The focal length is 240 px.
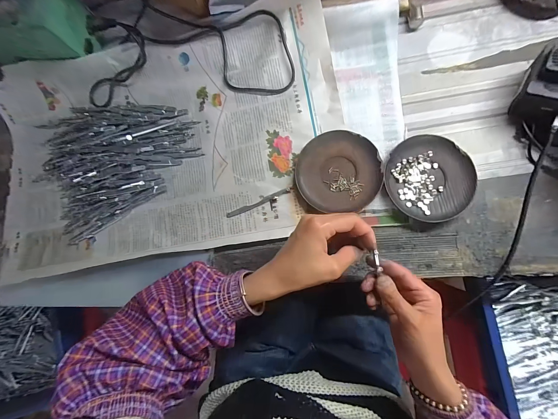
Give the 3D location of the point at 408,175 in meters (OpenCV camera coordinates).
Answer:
(0.179, -0.047, 0.338)

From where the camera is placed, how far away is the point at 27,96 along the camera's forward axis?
0.41m

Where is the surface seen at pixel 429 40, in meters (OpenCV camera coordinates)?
(0.225, -0.253, 0.365)

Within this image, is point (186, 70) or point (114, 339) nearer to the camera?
point (114, 339)

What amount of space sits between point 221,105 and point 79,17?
259 mm

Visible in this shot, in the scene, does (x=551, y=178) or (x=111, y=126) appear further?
(x=111, y=126)

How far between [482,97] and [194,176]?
1.436 feet

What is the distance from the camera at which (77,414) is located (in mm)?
229

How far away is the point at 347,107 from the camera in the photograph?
0.37 meters

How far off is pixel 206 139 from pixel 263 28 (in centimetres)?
19.1

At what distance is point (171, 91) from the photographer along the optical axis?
0.40 metres

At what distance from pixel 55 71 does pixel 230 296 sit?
45.9cm

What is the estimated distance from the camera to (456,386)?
0.871 ft

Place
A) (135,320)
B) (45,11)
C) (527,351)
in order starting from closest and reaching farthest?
(135,320)
(45,11)
(527,351)

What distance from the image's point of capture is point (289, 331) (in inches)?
15.66

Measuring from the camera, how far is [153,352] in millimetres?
264

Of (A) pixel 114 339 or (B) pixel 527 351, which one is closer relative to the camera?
(A) pixel 114 339

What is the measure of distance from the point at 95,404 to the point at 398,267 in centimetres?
34.2

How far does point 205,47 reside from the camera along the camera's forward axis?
1.255 feet

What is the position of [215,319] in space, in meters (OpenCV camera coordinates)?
(-0.067, 0.115, 0.256)

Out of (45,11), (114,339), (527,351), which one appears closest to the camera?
(114,339)

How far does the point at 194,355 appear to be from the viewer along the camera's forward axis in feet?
0.87

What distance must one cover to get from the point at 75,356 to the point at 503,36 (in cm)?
68.0
